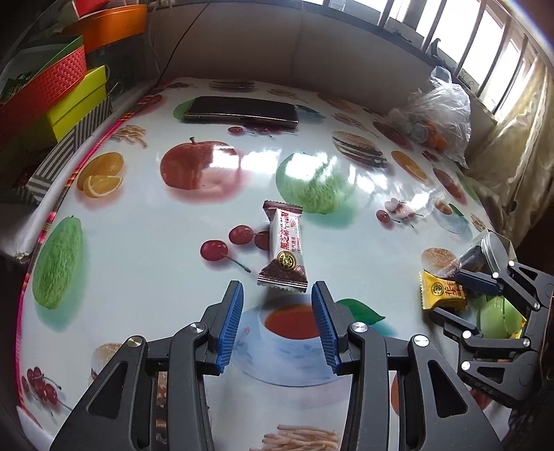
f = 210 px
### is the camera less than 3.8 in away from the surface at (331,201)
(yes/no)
no

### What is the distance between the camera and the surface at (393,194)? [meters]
around 0.239 m

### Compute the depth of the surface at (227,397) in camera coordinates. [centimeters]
around 10.2 cm

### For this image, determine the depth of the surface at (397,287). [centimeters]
around 16.7 cm

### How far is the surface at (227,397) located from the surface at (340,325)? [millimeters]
around 89 mm

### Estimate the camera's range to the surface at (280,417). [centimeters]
around 9.9 cm

